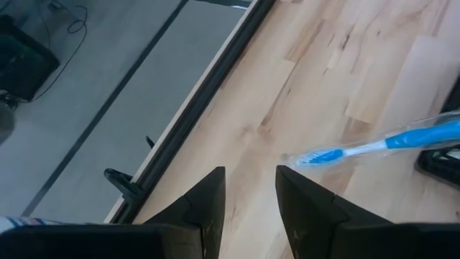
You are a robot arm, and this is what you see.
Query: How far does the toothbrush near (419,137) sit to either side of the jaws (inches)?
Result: right: 4.7 in
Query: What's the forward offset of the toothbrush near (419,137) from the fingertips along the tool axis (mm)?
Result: 52 mm
